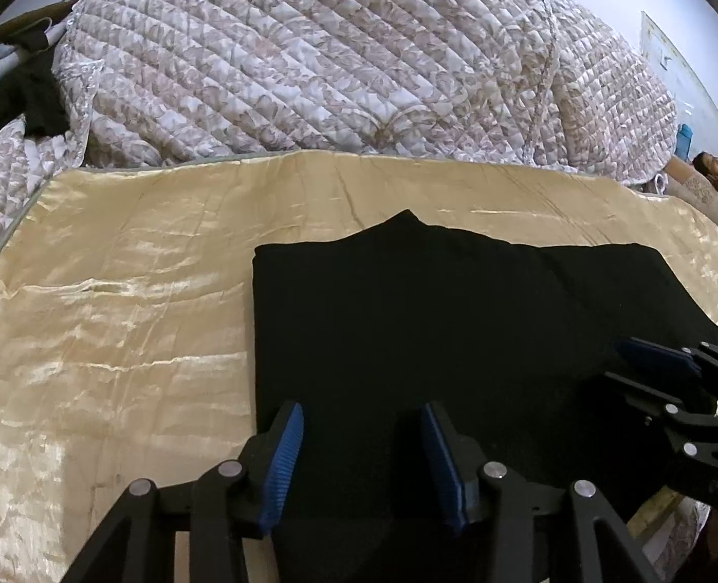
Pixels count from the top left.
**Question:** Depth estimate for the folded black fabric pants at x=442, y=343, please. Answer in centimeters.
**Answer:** 14.7 centimeters

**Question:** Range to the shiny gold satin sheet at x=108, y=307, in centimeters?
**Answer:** 16.9 centimeters

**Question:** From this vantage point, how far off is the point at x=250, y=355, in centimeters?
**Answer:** 15.0 centimeters

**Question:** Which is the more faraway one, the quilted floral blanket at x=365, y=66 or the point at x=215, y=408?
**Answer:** the quilted floral blanket at x=365, y=66

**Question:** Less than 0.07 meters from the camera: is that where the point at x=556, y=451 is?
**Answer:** no

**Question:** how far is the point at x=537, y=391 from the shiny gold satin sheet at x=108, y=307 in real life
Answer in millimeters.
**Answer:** 264 millimeters

